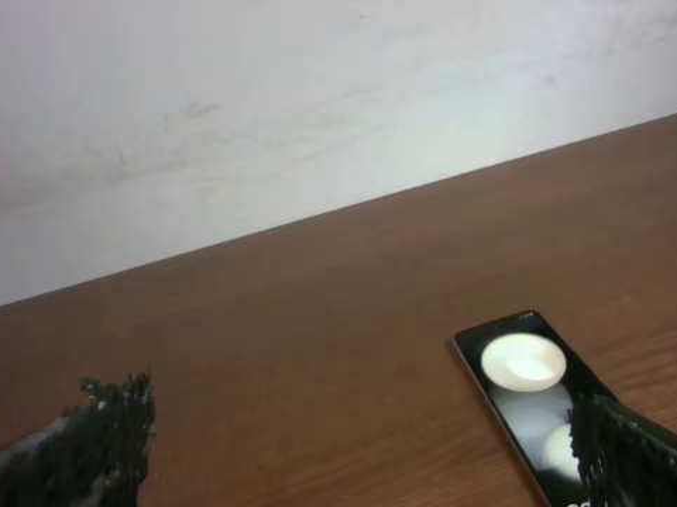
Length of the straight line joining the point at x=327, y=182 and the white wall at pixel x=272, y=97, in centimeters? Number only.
12.7
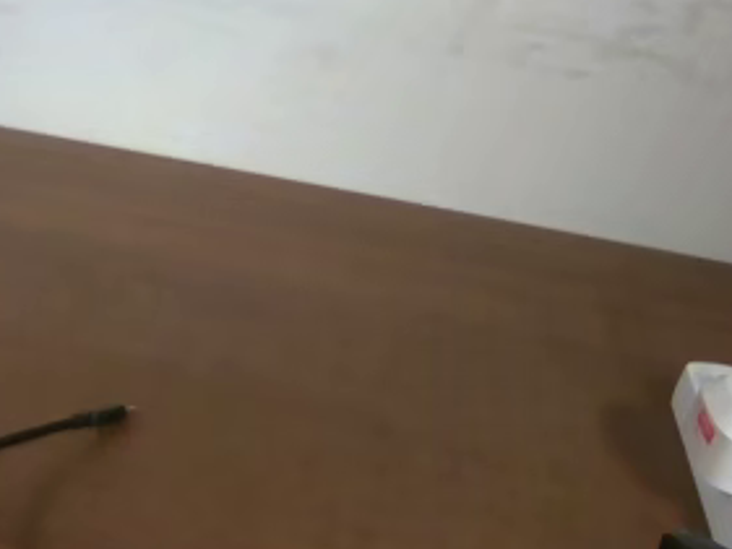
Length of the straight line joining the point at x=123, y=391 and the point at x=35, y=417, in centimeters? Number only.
4.3
